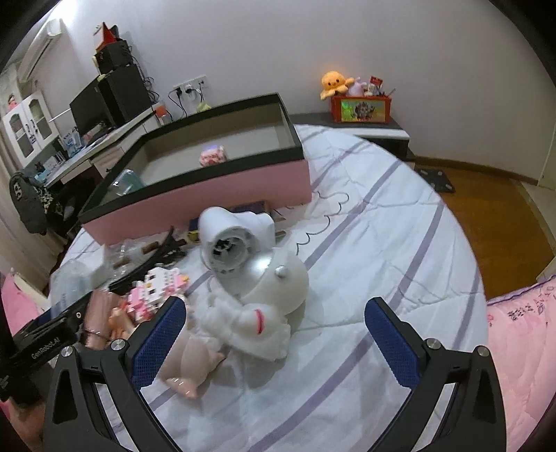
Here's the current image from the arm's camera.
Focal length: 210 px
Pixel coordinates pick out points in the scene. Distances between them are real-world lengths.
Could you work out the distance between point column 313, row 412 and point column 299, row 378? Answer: 24 millimetres
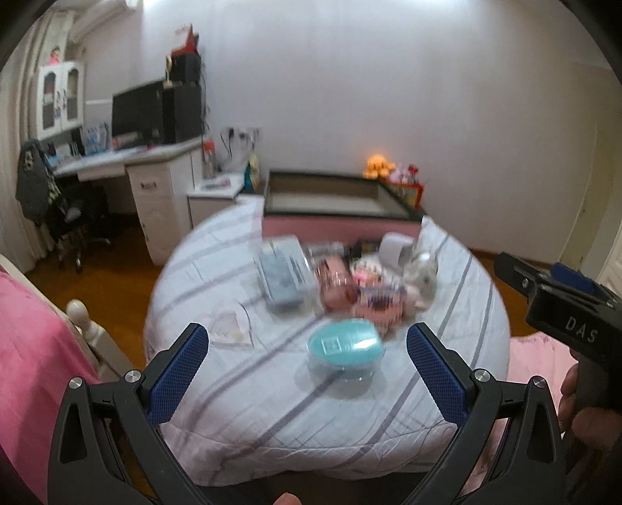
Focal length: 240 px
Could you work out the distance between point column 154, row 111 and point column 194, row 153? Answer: 478 millimetres
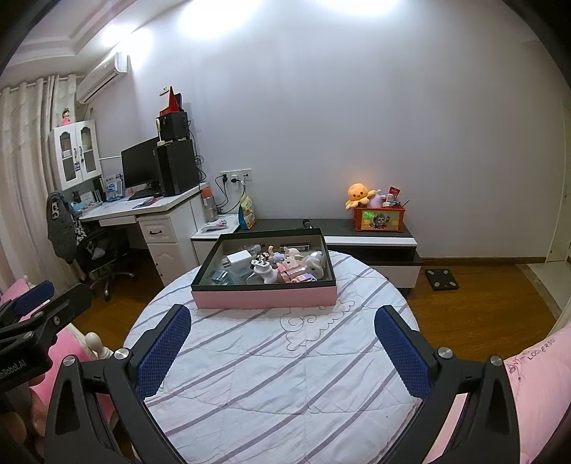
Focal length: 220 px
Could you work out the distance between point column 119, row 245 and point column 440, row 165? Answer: 2696 millimetres
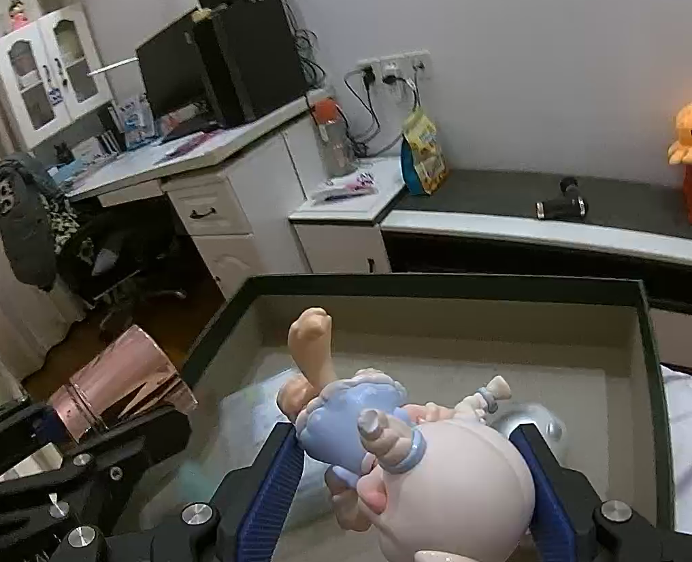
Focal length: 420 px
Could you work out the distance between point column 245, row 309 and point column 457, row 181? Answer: 1015 millimetres
